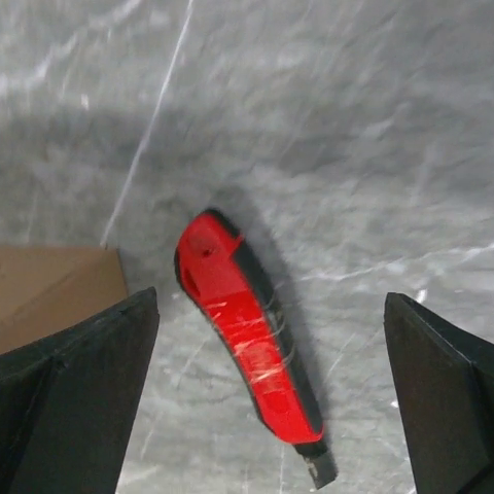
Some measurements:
Along the approach vector, what's the offset from the TCP to the red-and-black utility knife at (221, 275), in cm? Just the number.
Answer: 4.2
Is the box at (0, 334) at a distance of less than 20 centimetres from the tips of the gripper fingers? Yes or no?
Answer: Yes.
how much left or right till im lined up with the red-and-black utility knife at (221, 275)
Give it in cm.
Answer: left: 2.6
